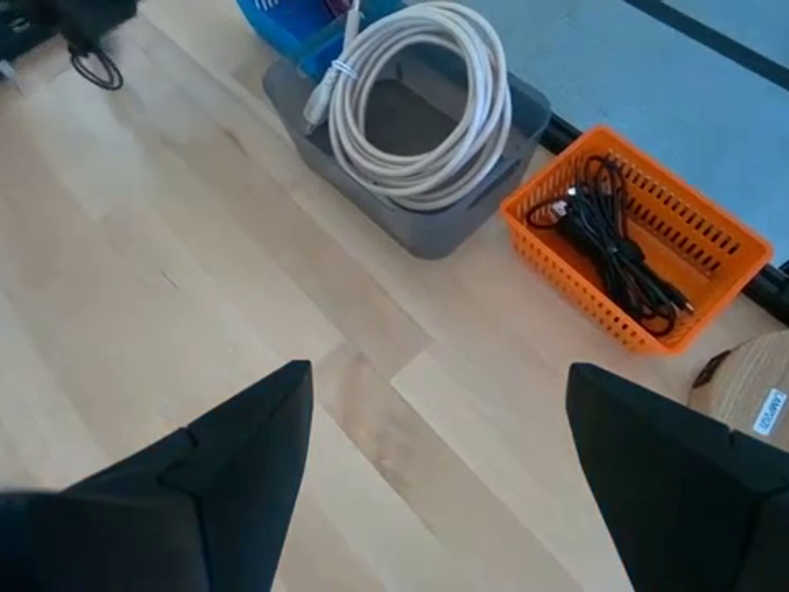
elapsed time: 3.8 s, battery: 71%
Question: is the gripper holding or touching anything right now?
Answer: no, it looks empty

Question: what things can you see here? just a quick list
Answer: coiled white cable, grey bin, orange basket, black cables, gripper fingers

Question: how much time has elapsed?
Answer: 3.8 s

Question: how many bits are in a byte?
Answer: eight

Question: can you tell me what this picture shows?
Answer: a gripper's two dark fingers are over a light wood surface, with a grey bin holding a coiled white cable and an orange basket of black cables near the far edge.

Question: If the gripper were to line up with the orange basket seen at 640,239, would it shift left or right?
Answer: Right.

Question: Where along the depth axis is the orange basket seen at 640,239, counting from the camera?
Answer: About 424 mm.

